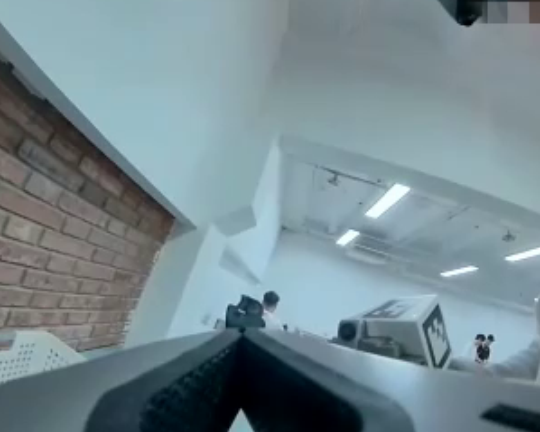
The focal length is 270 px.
| estimated depth of the spot at pixel [327, 291] | 5.54 m |
| distance from camera to the spot at pixel [371, 75] | 1.71 m |
| front-most of the spot at pixel [316, 252], the spot at pixel [197, 44] | the spot at pixel [197, 44] |
